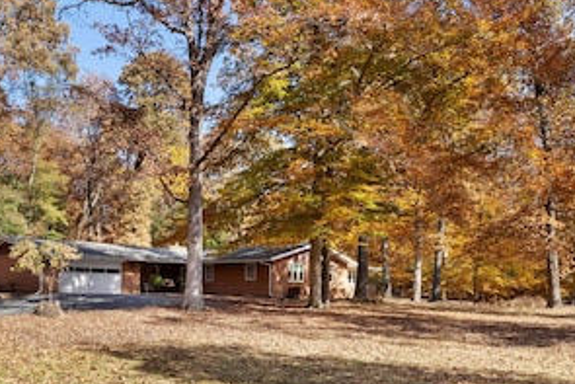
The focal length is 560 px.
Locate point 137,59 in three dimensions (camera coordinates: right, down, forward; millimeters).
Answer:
(-4618, -4036, 16785)

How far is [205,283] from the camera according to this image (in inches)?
1498

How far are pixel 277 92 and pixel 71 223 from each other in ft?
96.3

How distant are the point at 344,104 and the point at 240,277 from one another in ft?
66.0

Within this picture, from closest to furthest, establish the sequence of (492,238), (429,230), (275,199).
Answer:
(275,199), (492,238), (429,230)

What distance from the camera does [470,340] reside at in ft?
46.1

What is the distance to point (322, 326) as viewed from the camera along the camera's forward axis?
49.7ft

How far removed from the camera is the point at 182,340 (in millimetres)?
11586

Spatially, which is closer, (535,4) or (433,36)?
(433,36)

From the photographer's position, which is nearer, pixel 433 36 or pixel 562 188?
pixel 433 36

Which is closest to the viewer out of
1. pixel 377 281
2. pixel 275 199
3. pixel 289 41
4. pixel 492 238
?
pixel 289 41

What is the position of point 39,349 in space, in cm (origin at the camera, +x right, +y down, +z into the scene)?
(-464, 297, 981)

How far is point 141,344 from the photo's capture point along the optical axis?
35.8 feet

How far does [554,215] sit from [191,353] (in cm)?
1776

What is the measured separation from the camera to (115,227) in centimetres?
4250

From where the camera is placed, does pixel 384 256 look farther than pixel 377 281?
No

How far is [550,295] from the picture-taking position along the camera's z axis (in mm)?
25161

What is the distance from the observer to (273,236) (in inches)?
776

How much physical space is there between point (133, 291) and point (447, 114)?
883 inches

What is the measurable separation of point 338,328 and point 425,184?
685 centimetres

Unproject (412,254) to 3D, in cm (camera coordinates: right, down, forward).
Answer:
(686, 367, 3459)

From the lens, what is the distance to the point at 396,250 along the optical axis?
35.0 m

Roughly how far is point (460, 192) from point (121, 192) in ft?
89.9
